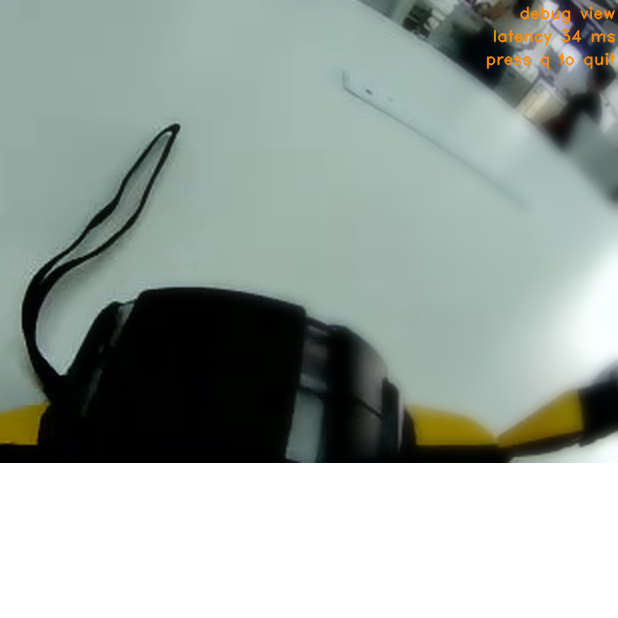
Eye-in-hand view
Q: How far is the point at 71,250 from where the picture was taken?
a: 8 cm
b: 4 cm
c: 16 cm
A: c
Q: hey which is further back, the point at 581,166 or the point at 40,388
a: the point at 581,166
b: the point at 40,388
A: a
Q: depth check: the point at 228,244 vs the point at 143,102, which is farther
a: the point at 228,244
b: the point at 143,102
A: b
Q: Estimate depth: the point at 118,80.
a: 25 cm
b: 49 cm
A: a
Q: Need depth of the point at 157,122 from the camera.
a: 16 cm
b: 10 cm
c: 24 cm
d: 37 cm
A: c
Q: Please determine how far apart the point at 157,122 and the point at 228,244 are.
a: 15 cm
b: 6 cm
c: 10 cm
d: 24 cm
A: c
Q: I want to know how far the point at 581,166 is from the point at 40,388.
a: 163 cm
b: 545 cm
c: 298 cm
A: a
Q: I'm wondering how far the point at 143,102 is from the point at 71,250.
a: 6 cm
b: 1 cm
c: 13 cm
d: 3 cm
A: c
